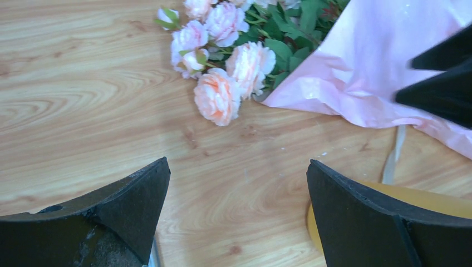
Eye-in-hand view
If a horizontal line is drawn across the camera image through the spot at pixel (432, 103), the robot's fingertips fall below it.
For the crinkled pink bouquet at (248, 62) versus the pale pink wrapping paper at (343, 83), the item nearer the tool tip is the crinkled pink bouquet.
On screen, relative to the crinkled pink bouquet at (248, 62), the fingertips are lower.
